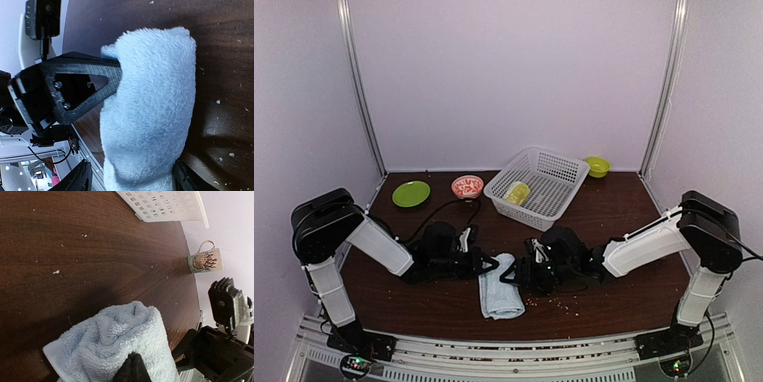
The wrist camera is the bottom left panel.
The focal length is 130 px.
- further back: the printed mug at (x=204, y=260) or the spot at (x=143, y=236): printed mug at (x=204, y=260)
- real distance the printed mug at (x=204, y=260) to the roll at (x=118, y=342) (mm): 488
- Euclidean distance the spot at (x=139, y=364) to the spot at (x=143, y=236) (mm): 191
- lens-to-roll at (x=118, y=342) distance (mm): 78
- the spot at (x=15, y=265) range from camera (mm): 64
- proximity winner the spot at (x=64, y=284) vs the spot at (x=139, y=364): spot at (x=139, y=364)
